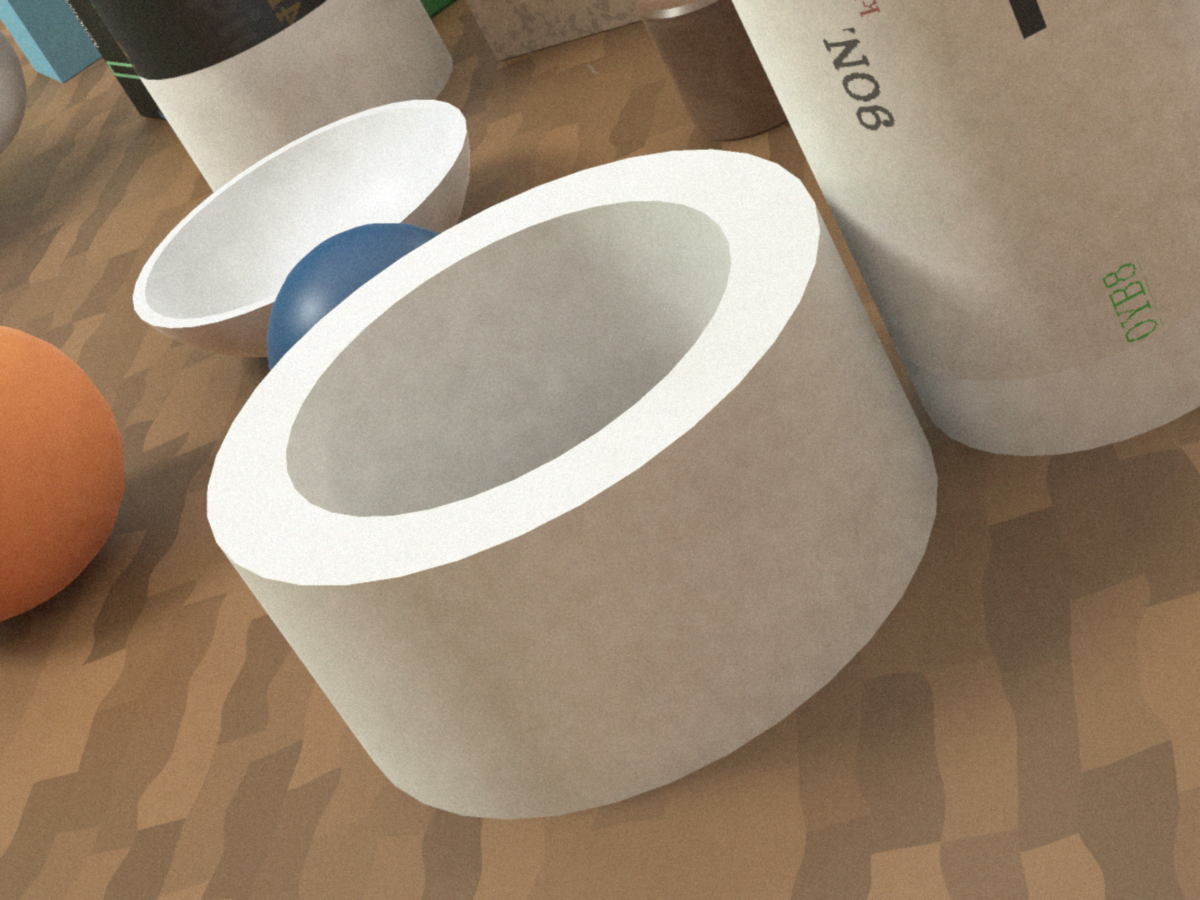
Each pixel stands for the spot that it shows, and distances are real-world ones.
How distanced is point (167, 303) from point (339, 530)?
0.198 metres

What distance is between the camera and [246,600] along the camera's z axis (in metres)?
0.398

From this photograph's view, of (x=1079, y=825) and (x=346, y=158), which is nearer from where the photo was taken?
(x=1079, y=825)

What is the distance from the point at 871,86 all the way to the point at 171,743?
0.172 m

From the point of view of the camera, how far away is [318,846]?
32.7 cm

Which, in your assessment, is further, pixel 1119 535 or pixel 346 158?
pixel 346 158

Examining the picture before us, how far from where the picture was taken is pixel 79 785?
0.373 metres

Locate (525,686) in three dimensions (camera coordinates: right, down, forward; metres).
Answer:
(-0.010, 0.033, 0.292)

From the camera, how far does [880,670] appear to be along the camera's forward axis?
30.0 centimetres

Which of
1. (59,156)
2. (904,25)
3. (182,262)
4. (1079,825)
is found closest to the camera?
(1079,825)

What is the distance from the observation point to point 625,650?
0.289 metres

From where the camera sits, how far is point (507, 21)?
1.816ft

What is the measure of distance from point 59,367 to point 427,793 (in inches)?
5.78

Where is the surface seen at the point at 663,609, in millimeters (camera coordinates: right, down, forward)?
(9, 22, 287)

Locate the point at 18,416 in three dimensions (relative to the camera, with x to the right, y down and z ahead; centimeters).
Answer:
(-11.2, -0.6, 40.6)

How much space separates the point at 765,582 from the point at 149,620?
0.529ft

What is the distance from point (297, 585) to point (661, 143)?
0.687 ft

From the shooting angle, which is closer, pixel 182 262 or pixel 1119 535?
pixel 1119 535

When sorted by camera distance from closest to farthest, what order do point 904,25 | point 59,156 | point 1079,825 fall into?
point 1079,825 → point 904,25 → point 59,156

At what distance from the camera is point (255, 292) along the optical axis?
1.637 ft

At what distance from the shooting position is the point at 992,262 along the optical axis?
0.987ft

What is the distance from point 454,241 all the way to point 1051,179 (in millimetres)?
112

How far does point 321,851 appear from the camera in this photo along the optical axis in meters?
0.326
